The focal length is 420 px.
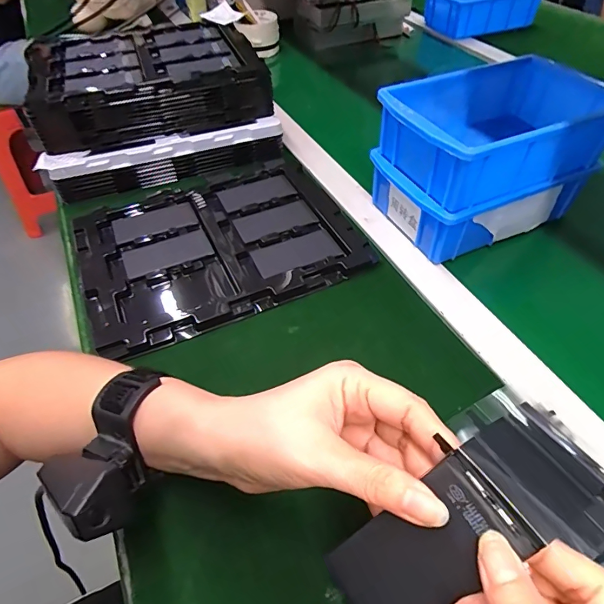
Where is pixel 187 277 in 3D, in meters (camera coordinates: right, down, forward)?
(-0.115, -0.025, 0.421)

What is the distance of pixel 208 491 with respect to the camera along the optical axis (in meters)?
0.280

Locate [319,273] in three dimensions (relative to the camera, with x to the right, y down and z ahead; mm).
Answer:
(18, -28, 419)

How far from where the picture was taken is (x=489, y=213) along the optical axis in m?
0.397

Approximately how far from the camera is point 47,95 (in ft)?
1.536

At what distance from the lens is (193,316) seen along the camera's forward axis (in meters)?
0.377

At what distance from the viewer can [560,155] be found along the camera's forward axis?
38.5cm

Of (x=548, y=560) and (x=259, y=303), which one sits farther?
(x=259, y=303)

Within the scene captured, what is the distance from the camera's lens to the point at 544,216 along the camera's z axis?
0.448 metres

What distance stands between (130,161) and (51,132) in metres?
0.085

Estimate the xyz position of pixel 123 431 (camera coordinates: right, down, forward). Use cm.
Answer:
(-10.2, 7.4, 24.0)

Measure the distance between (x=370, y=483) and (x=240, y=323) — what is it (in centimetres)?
22.9

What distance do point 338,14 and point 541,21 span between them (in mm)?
444

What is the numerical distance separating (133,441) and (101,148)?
1.301 ft

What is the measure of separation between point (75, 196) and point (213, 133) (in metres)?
0.183

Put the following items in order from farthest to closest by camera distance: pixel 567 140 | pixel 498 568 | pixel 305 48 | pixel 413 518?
pixel 305 48 > pixel 567 140 > pixel 413 518 > pixel 498 568

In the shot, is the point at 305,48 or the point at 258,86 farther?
the point at 305,48

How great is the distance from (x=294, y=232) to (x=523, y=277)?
26.5cm

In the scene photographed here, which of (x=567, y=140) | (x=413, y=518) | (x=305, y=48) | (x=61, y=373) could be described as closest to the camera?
(x=413, y=518)

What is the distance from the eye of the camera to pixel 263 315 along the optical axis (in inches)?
15.36

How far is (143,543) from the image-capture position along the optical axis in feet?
0.861

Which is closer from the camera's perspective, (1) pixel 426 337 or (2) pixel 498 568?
(2) pixel 498 568

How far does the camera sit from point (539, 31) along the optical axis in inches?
34.87
